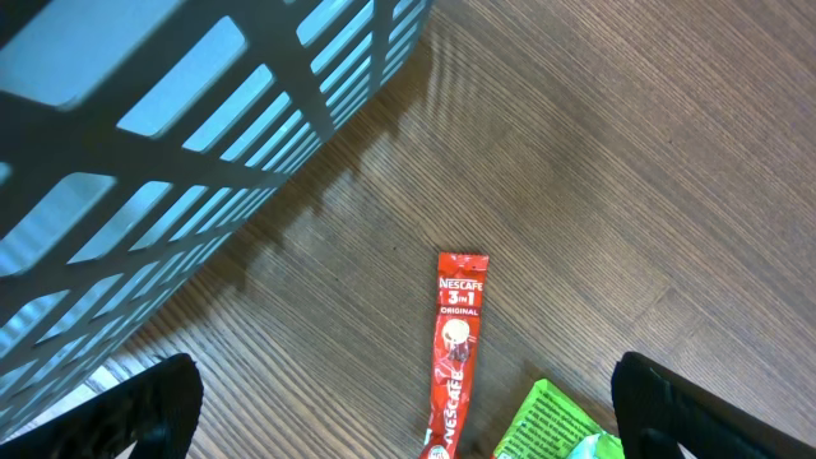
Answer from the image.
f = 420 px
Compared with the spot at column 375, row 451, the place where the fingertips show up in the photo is higher.
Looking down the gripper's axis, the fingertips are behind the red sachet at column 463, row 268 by 17.4 cm.
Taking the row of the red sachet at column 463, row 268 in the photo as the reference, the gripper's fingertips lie below it.
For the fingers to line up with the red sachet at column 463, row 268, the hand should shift 3.7 cm right.
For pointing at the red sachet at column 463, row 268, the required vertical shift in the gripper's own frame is down.
